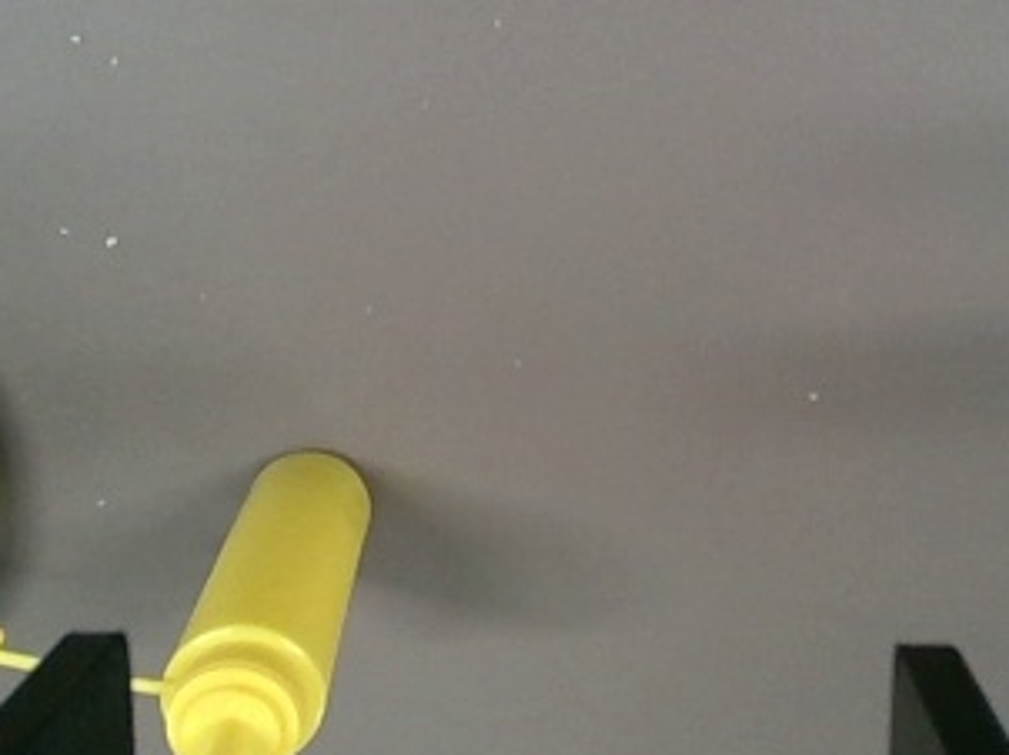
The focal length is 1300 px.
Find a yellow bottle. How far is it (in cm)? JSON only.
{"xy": [248, 676], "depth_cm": 36.5}
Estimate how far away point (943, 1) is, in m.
0.475
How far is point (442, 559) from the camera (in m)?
0.516
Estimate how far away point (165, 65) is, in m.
0.476
